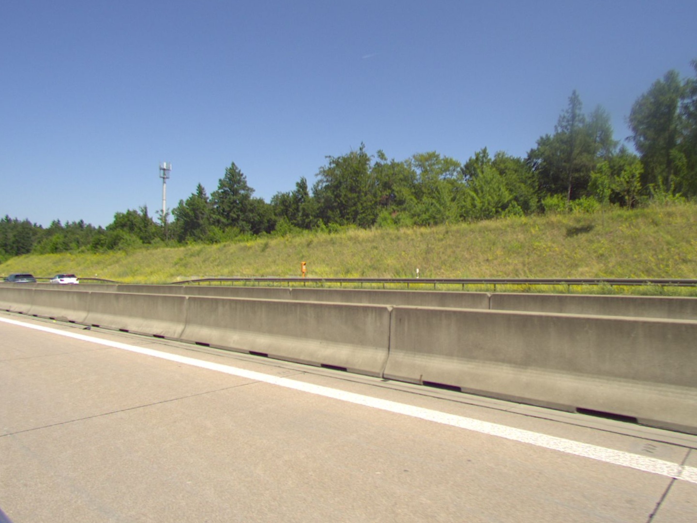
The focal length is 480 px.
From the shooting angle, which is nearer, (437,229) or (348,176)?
(437,229)

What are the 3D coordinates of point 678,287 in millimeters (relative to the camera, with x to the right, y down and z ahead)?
(14124, 1080, 20085)

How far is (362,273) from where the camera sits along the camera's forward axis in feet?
129

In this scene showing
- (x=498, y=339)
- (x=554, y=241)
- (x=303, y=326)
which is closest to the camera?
(x=498, y=339)

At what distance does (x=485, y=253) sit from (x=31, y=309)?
26949 millimetres

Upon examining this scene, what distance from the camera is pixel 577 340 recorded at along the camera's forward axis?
5.18m

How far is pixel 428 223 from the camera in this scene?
4480 centimetres

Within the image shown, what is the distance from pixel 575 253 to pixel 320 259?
78.9 feet

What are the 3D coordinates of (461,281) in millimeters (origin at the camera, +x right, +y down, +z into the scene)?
(6515, 1094, 27574)

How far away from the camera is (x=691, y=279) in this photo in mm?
23408

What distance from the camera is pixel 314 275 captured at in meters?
43.1

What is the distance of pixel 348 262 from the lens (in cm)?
4330

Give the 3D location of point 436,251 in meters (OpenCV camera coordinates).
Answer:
(7.01, -0.77, 37.86)

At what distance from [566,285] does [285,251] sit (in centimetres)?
3495

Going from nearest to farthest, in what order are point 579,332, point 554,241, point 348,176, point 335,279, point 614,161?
point 579,332 → point 554,241 → point 335,279 → point 614,161 → point 348,176

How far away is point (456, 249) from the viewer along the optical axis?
3687 cm

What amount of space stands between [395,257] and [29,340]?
30.9 m

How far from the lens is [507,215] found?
40110 millimetres

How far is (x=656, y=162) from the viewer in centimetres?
5957

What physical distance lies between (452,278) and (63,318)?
23809 millimetres

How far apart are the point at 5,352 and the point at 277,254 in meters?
43.8

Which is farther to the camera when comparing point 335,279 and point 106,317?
point 335,279

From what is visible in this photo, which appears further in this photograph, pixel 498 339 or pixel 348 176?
pixel 348 176
